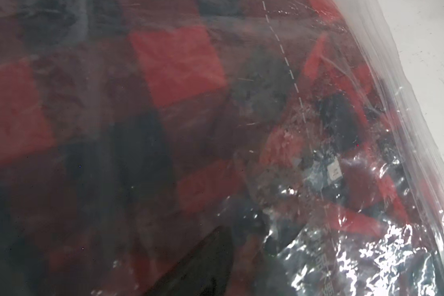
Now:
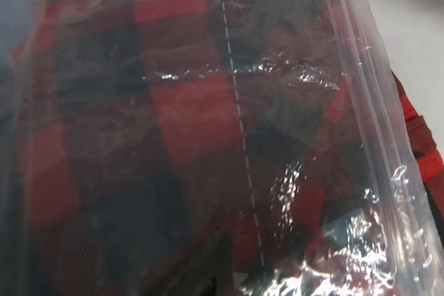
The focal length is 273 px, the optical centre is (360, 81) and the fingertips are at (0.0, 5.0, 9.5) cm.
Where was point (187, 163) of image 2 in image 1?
[171, 107]
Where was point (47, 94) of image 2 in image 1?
[4, 31]
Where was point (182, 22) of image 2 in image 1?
out of view
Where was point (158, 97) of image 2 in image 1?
[136, 43]
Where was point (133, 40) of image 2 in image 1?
out of view
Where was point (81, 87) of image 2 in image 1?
[46, 26]
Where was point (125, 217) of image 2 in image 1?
[109, 156]
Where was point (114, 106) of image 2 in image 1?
[87, 48]
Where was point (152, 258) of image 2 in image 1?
[139, 196]
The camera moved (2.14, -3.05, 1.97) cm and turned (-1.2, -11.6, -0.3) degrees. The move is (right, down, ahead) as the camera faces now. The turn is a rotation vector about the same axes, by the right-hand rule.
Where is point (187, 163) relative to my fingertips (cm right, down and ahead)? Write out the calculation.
Match in image 1: (171, 107)
Lens distortion: small
With the camera's turn undone = (171, 107) rotated by (1.2, 11.6, 0.3) degrees = (244, 98)
Shift in y = 98 - 163 = -65 px
Pixels from centre = 98 - 81 = 17 px
Depth = (focal length * move down - pixels from centre * move ahead) / shift = (273 * (-3.05) - 17 * 1.97) / (-65) = (-832.65 - 33.49) / (-65) = -866.14 / (-65) = 13.3 cm
Right of the camera: about -8.4 cm
Down from the camera: about 3.8 cm
Offset = (right, down, depth) - fingertips = (-8.4, 3.8, 13.3) - (0.0, 5.0, 9.5) = (-8.4, -1.2, 3.8) cm
Between the fingers? no
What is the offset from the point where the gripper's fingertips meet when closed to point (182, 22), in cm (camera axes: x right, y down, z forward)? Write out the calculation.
Match in image 1: out of view, so can't triangulate
Depth: about 14.9 cm
Right of the camera: about -9.7 cm
Down from the camera: about -3.0 cm
Offset = (right, down, depth) - fingertips = (-9.7, -3.0, 14.9) - (0.0, 5.0, 9.5) = (-9.7, -8.0, 5.4) cm
Between the fingers? no
